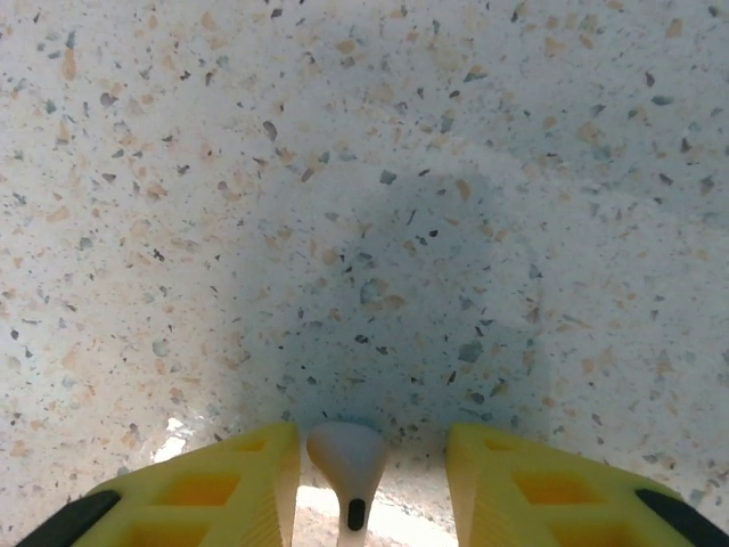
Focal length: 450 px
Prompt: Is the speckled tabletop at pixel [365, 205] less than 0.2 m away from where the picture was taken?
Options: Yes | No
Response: Yes

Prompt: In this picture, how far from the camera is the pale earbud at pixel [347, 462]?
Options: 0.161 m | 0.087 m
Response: 0.087 m

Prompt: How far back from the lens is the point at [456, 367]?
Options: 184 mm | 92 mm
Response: 92 mm

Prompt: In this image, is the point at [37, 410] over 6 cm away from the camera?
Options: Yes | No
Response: Yes

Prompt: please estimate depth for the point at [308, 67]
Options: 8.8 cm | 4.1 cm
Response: 8.8 cm

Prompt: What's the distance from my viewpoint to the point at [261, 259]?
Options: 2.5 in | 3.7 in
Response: 3.7 in

